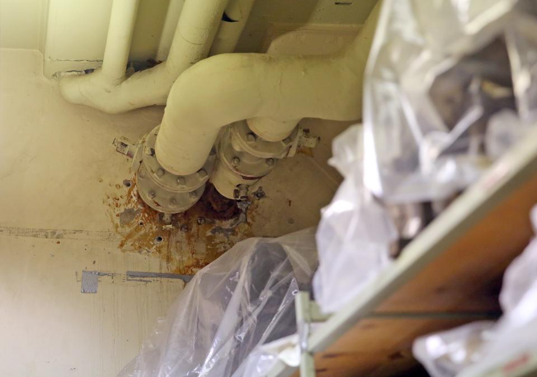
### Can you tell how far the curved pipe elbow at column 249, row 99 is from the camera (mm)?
It's 2812 millimetres away.

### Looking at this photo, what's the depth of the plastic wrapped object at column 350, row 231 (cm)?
It's 191.4 centimetres away.

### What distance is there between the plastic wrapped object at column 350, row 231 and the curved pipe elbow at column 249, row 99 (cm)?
It's about 100.0 centimetres.

